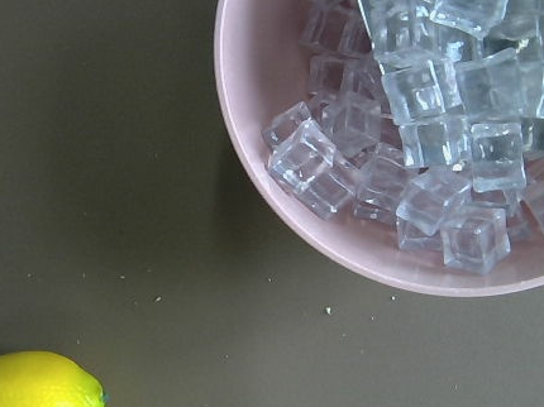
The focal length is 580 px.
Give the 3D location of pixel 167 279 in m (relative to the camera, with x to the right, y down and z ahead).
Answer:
(-0.061, 0.045, 0.339)

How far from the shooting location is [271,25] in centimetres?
28.9

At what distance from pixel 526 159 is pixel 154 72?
0.203 meters

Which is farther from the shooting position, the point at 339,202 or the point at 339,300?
the point at 339,300

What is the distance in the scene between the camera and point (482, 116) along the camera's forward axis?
0.806 feet

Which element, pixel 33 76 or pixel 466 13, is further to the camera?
pixel 33 76

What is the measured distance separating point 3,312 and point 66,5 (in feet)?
0.604

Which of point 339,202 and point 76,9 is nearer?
point 339,202

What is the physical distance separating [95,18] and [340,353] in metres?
0.240

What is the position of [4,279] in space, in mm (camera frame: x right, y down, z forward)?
(-158, 45, 342)

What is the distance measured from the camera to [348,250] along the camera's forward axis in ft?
0.832

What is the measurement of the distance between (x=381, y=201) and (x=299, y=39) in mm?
97

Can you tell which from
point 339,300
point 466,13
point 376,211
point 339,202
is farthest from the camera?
point 339,300

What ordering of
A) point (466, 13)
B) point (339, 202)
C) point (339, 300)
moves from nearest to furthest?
point (466, 13) < point (339, 202) < point (339, 300)

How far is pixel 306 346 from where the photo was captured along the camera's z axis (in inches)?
13.29

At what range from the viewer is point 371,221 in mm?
300

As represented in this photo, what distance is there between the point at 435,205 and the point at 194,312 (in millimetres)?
157

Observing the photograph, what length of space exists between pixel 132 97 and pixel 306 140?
126 millimetres

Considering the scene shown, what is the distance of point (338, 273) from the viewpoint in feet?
1.103

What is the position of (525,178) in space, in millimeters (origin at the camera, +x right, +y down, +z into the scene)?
(106, -10, 246)

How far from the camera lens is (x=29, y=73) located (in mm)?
340

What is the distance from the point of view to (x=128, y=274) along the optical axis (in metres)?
0.340

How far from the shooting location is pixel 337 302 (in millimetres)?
336
